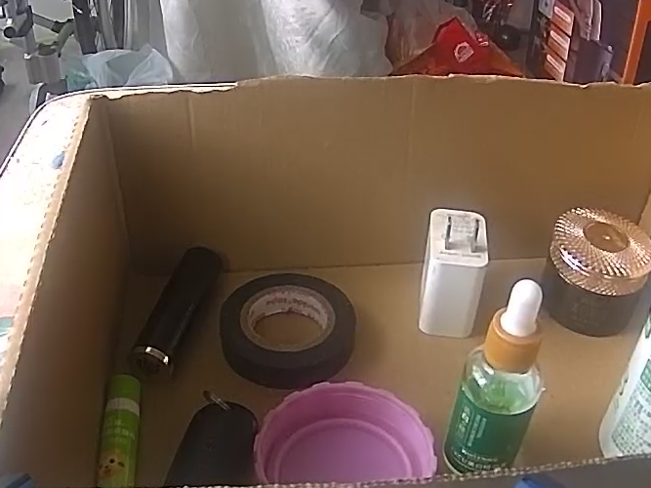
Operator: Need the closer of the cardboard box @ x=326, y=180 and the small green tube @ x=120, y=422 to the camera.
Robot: The small green tube
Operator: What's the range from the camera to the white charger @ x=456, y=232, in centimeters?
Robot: Approx. 34.3 cm
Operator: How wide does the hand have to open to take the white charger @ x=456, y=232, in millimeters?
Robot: Approx. 29 mm
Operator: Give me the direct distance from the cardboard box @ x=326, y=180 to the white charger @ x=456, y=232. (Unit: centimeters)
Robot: Approx. 7.1 cm
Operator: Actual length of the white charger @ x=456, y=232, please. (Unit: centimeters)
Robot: Approx. 6.3 cm
